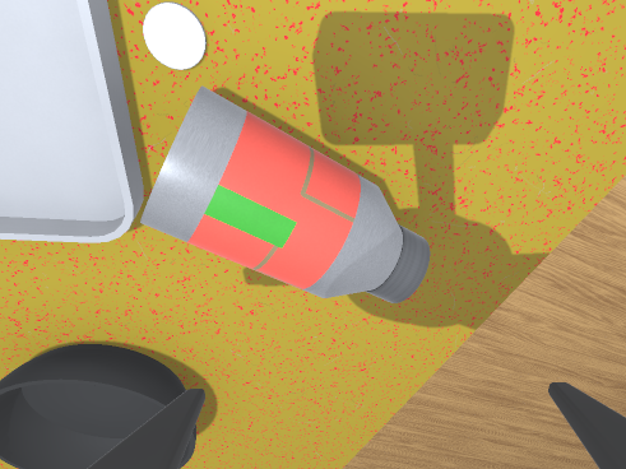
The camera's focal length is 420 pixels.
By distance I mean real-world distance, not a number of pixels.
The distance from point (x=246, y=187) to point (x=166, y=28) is 0.06 m.
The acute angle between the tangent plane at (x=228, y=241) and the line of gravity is 75°.
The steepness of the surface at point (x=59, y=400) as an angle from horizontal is 0°.
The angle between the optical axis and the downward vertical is 35°.
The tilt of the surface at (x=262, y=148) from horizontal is 64°.
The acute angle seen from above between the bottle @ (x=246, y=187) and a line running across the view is 31°.
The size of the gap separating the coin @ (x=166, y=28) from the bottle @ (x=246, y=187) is 0.01 m.
